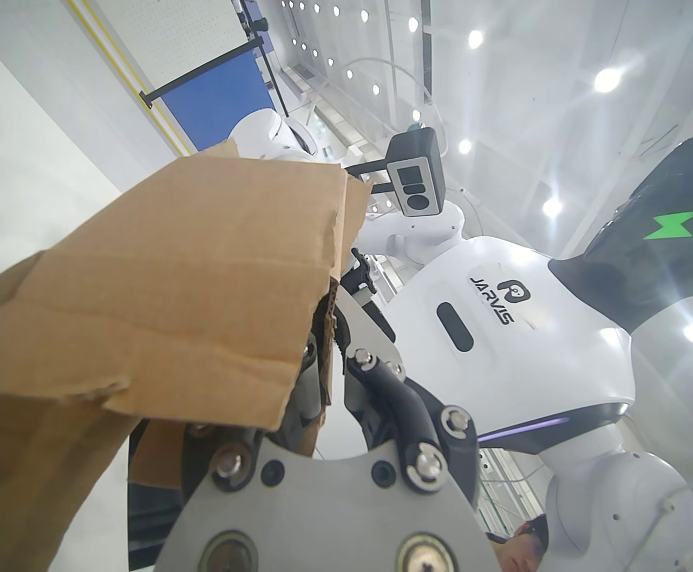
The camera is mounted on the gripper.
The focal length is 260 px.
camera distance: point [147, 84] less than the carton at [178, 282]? nope
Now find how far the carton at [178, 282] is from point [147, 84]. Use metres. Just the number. 3.108
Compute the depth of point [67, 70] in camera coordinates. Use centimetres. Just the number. 134.9
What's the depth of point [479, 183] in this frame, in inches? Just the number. 177.8
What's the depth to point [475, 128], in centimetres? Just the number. 410.5
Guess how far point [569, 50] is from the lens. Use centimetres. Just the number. 260.2
